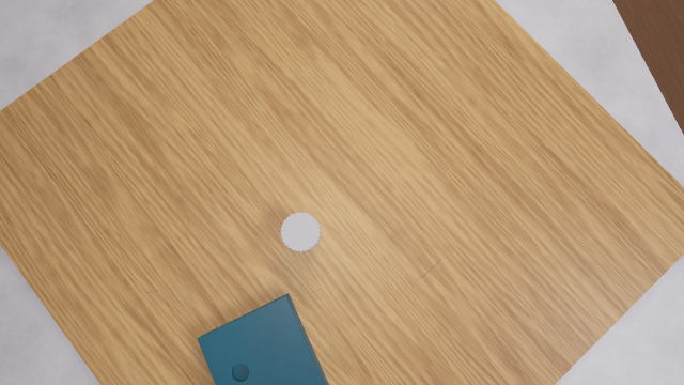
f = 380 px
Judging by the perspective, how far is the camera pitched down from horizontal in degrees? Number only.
81
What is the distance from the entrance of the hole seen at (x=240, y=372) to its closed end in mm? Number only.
5
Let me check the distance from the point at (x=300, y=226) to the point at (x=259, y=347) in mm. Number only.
87
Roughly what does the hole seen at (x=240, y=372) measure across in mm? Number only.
12
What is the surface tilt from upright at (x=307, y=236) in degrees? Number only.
90
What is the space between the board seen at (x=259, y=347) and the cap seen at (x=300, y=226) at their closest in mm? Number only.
31
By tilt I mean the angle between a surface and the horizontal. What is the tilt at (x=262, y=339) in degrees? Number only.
0
